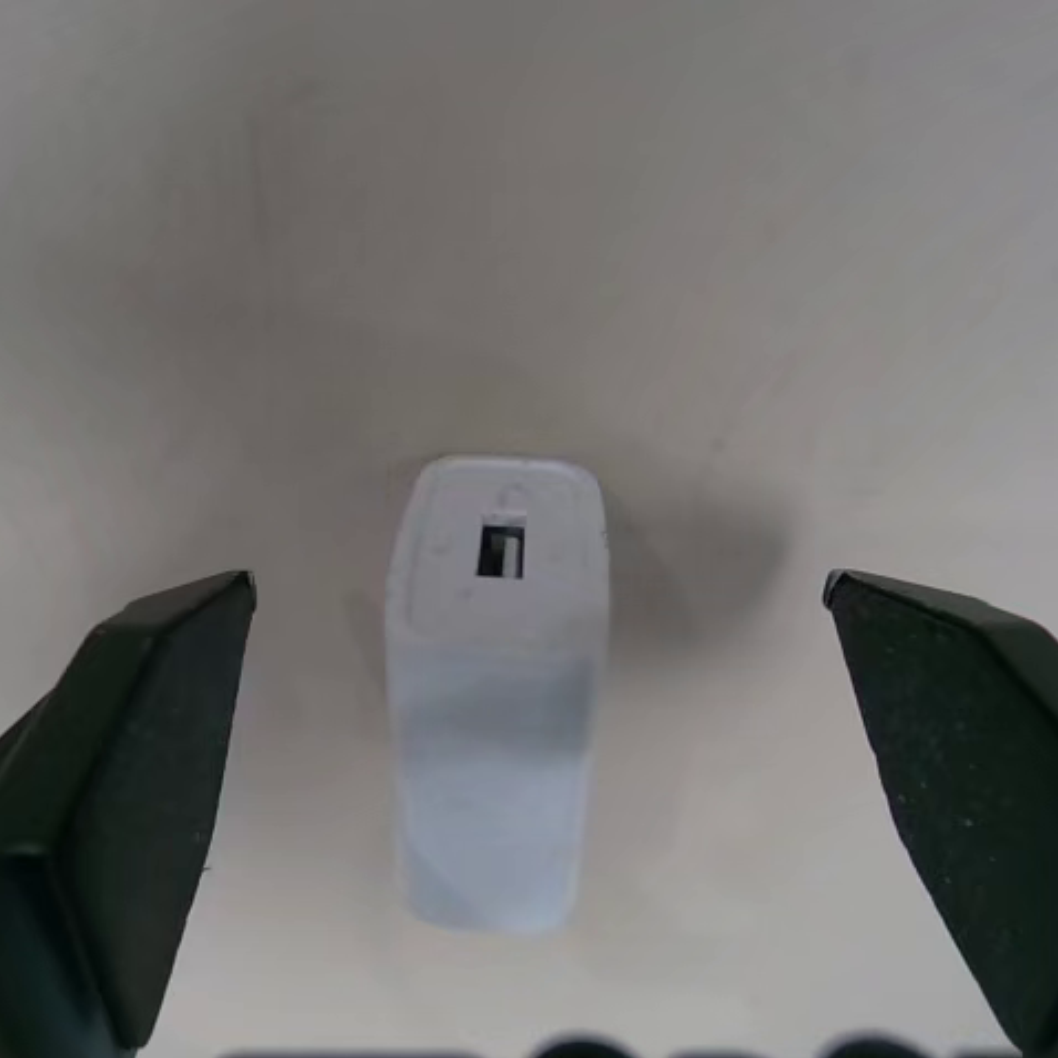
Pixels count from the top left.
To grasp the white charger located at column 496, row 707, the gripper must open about 2.2 centimetres.
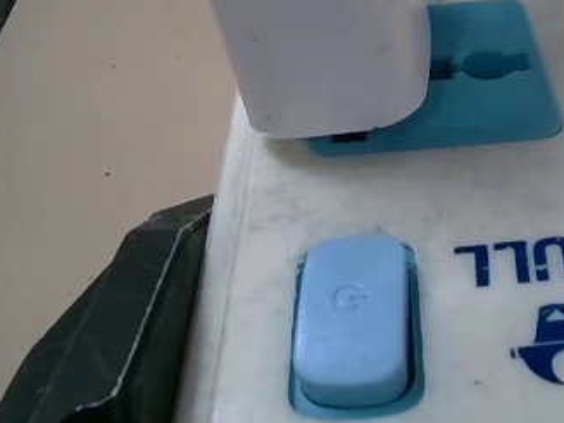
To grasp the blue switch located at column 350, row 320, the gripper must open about 1.3 centimetres.
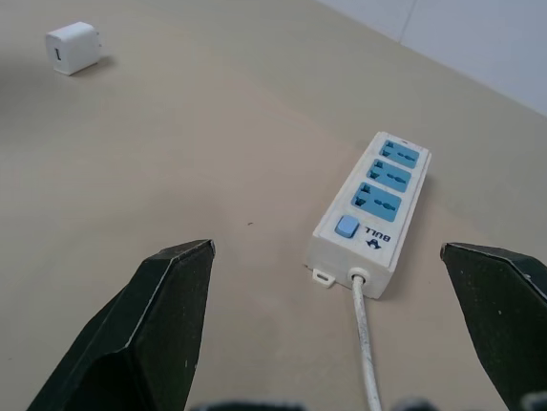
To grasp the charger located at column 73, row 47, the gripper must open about 4.8 centimetres.
